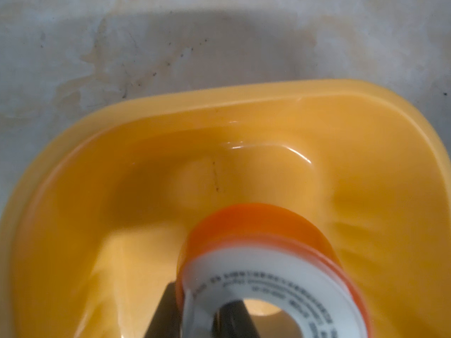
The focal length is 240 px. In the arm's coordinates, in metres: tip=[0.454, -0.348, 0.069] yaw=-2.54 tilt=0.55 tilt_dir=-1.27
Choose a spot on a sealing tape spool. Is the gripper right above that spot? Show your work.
Sealing tape spool: at (279, 277)
Going straight down, the gripper lands at: (205, 293)
Error right in the picture ≈ 0.018 m
Error up in the picture ≈ 0.016 m
Picture right, in the arm's axes = (cos(yaw), sin(yaw)) = (cos(-2.54), sin(-2.54)) = (-0.824, -0.566)
Picture up, in the arm's axes = (-sin(yaw), cos(yaw)) = (0.566, -0.824)
Move = error right × picture right + error up × picture up = 0.018 × (-0.824, -0.566) + 0.016 × (0.566, -0.824) = (-0.006, -0.023) m
New position = tip + move = (0.454, -0.348) + (-0.006, -0.023) = (0.448, -0.371) m
Length of the move = √((-0.006)² + (-0.023)²) = 0.024 m
Lined up (within 0.02 m)? 0.024 ≥ 0.02, so no
